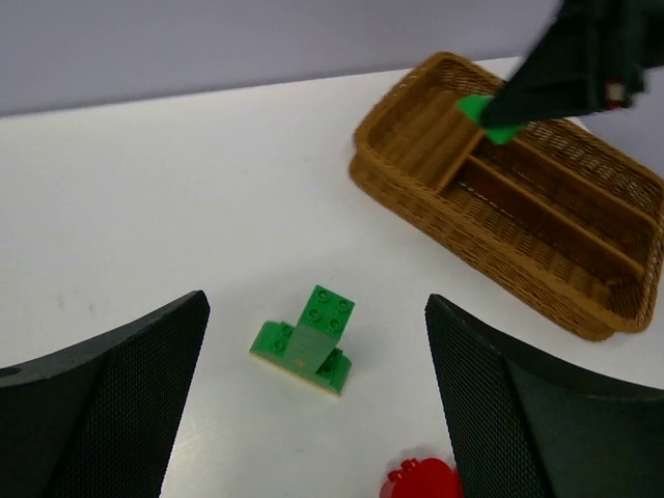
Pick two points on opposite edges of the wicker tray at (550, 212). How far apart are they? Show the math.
Physical span ≈ 39.5 cm
Opposite edges: (382, 99), (657, 283)
Span in the image = √((657 − 382)² + (283 − 99)²) = 331 px
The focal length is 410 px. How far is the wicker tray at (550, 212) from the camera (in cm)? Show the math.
Distance from the camera = focal length × physical span / span in the image = 410 × 39.5 / 331 = 48.9 cm
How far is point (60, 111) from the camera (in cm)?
47.3
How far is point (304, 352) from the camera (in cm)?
32.0
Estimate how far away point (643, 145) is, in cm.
66.0
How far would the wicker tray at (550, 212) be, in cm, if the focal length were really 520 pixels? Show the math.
Distance from the camera = focal length × physical span / span in the image = 520 × 39.5 / 331 = 62.1 cm
